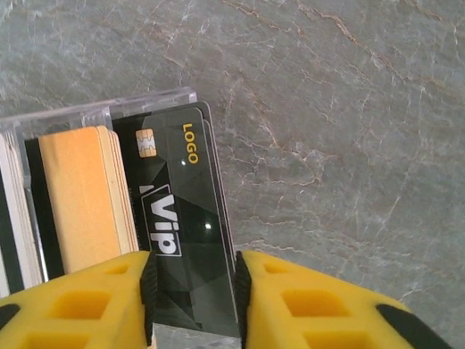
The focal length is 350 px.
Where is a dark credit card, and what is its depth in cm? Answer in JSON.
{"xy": [180, 223], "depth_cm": 13.6}
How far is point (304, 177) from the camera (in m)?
0.218
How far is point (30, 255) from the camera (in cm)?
13.5
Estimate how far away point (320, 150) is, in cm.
22.1
